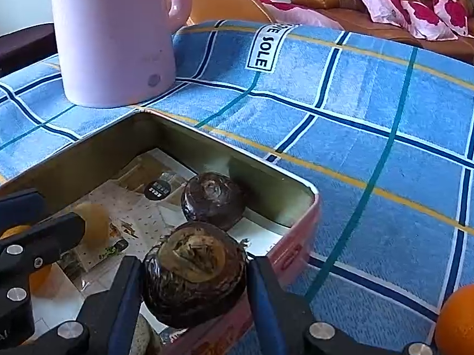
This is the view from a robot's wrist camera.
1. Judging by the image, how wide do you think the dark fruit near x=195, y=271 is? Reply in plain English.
It's about 4 cm across.
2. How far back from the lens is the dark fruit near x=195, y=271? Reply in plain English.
The camera is 11 cm from the dark fruit near x=195, y=271.
